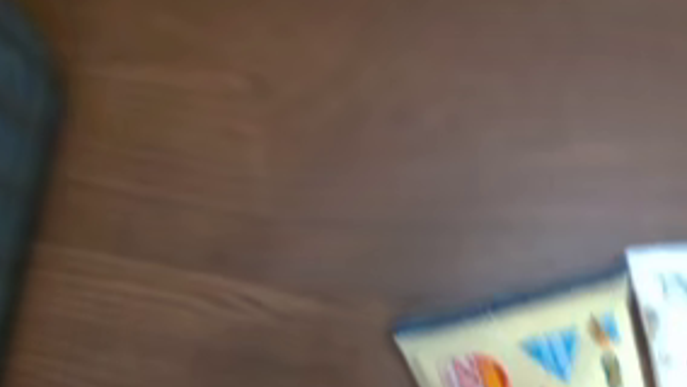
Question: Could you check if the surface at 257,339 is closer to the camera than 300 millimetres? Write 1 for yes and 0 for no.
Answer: 0

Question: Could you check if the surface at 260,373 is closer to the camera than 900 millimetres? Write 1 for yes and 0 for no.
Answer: 1

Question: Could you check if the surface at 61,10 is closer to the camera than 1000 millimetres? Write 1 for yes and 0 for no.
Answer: 1

